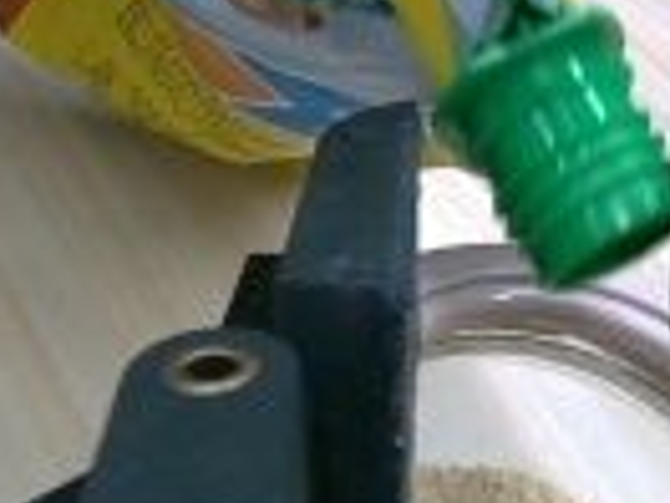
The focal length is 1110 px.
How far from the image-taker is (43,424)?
0.217m

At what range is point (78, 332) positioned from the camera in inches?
9.12

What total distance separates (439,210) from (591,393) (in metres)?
0.060

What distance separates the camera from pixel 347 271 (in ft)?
0.256

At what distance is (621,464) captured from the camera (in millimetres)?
243

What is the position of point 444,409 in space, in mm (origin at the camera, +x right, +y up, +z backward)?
(24, -33, -241)

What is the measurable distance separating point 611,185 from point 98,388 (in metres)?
0.146

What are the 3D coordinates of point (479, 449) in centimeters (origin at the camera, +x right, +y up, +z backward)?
(3.1, -4.1, -23.7)

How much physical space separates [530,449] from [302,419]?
0.585 feet

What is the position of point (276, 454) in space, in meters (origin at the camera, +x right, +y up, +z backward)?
(-0.003, -0.011, -0.065)

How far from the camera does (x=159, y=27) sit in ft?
0.666

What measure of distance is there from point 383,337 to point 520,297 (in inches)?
2.22

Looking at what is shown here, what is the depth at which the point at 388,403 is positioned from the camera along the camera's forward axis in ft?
0.259

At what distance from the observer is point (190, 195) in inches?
10.34

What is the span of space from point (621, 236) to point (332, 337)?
0.036 meters

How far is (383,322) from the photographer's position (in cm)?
7.7

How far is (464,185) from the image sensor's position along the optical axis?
0.289 metres
